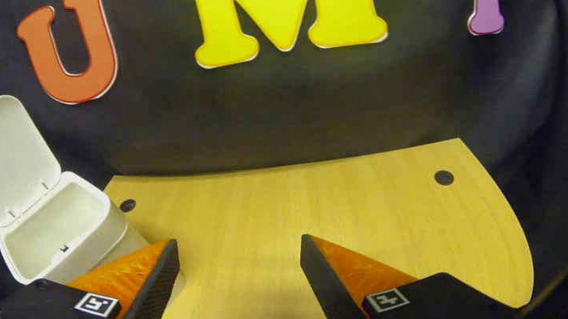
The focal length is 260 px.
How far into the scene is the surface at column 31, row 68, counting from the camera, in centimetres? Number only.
34.2
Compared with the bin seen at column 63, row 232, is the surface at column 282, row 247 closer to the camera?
no
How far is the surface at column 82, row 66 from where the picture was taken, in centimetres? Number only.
38.3
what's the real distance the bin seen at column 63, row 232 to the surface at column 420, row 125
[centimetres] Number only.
80.6
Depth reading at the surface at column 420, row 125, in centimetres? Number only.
56.5
